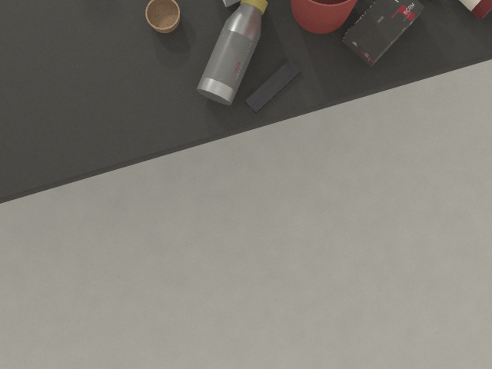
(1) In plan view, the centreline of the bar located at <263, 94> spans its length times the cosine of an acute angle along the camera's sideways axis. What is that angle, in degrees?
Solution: 43°
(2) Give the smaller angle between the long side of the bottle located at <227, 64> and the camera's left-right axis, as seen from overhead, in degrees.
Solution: 67°
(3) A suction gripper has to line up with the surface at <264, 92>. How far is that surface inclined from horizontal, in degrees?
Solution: 0°
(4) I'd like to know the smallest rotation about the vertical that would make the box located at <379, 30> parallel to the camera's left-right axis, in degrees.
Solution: 47°
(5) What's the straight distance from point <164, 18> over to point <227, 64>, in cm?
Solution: 11 cm
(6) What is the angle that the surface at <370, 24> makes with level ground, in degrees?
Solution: 0°
